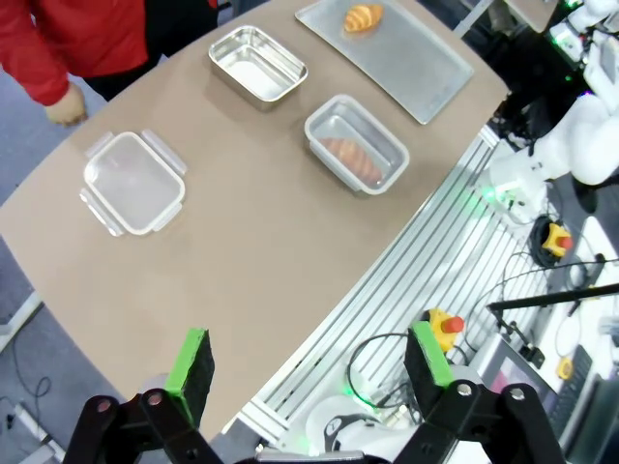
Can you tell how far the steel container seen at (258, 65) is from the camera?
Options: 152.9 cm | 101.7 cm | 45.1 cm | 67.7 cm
67.7 cm
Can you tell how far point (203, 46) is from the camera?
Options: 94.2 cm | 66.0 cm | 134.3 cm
66.0 cm
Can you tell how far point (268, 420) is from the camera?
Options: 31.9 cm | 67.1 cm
67.1 cm
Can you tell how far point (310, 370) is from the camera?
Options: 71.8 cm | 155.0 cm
71.8 cm
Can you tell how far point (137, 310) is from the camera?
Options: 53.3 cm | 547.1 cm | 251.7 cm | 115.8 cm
53.3 cm
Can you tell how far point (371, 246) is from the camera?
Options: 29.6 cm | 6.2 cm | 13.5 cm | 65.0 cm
65.0 cm
